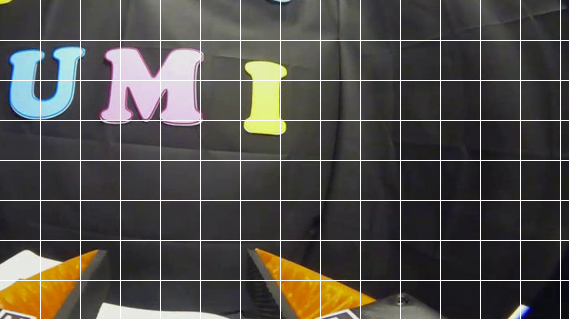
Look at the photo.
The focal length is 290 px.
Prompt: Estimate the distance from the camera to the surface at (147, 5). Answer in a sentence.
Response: That's 0.851 m.

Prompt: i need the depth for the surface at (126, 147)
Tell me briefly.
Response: 0.813 m from the camera.

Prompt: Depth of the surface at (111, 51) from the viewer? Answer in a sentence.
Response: It's about 0.787 m away.

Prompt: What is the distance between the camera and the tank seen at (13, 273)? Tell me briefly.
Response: Looks like 0.368 m.

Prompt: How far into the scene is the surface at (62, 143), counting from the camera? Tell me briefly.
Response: Roughly 0.725 m.

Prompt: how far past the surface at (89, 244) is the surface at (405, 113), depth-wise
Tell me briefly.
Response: 0.192 m more distance.

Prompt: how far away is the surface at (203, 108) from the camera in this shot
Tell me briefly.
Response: 0.917 m or so.

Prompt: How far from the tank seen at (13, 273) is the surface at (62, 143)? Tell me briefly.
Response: roughly 0.535 m

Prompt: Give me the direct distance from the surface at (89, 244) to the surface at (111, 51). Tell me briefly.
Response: About 0.790 m.

